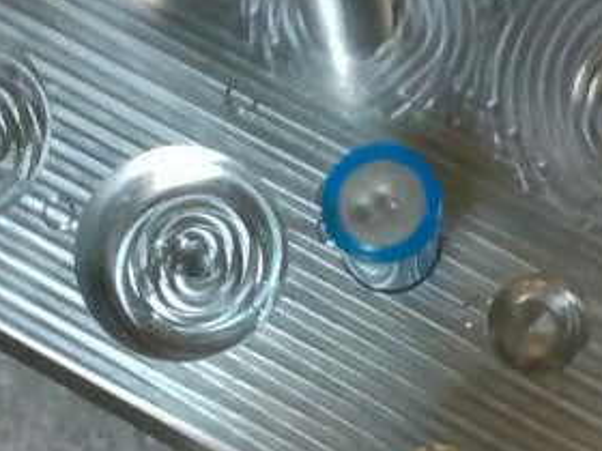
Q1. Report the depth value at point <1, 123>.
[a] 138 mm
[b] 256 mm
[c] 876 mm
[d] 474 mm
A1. [b]

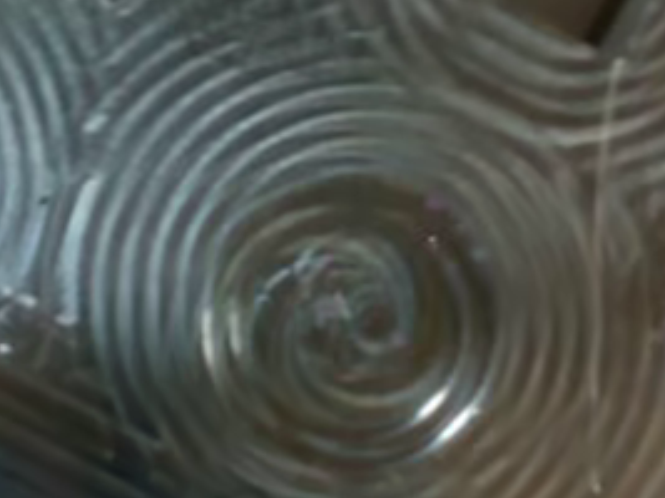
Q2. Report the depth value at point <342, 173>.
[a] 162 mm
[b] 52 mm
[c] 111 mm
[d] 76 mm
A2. [a]

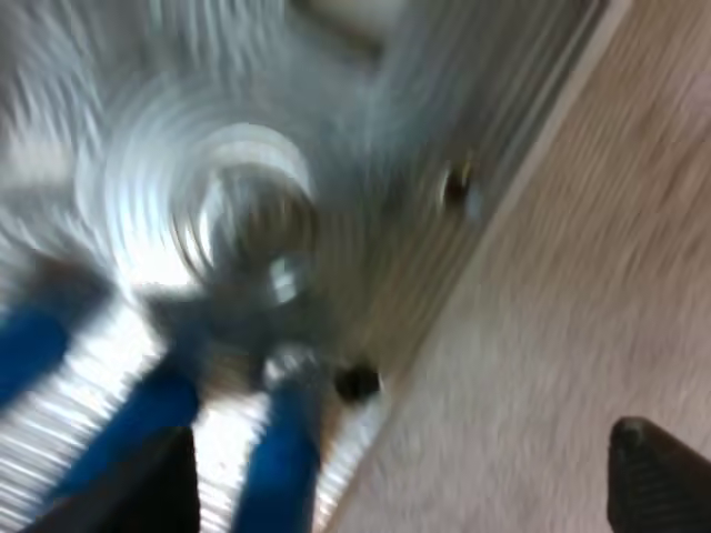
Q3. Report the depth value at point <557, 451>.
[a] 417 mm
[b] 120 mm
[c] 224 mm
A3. [c]

